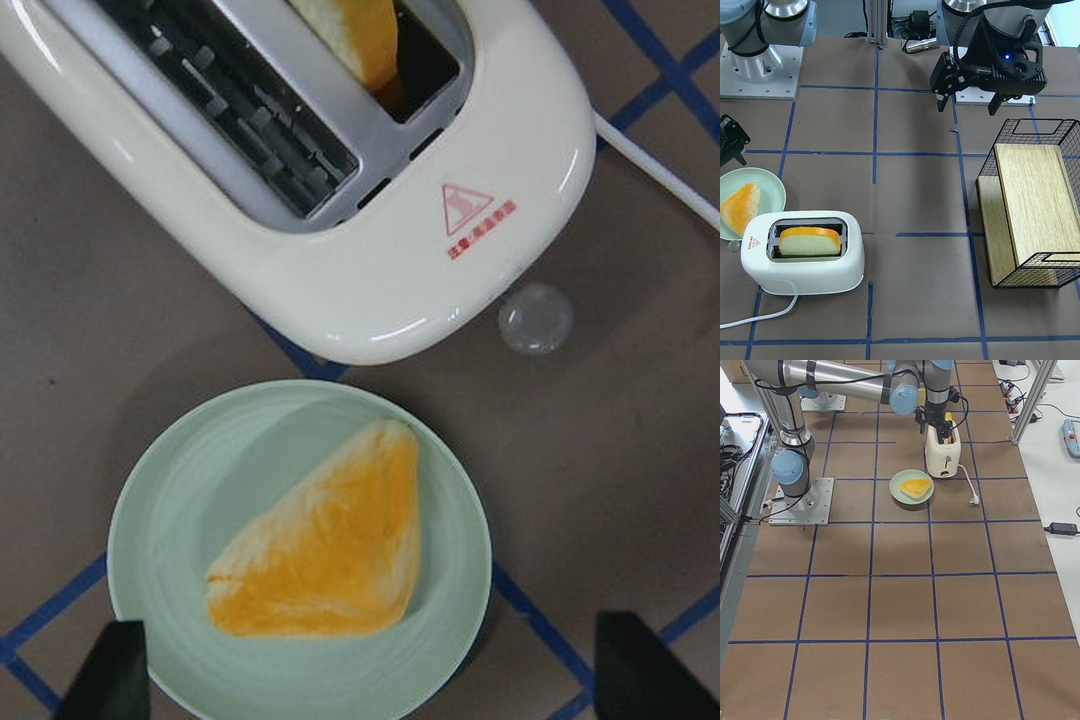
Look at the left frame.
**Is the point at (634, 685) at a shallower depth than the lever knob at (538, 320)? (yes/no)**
Yes

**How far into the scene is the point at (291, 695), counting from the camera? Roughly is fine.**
40 centimeters

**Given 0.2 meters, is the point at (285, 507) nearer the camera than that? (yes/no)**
No

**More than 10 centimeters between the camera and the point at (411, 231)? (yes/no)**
Yes

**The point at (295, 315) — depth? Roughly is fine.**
24 centimeters

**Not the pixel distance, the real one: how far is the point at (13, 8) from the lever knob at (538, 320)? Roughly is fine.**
28 centimeters

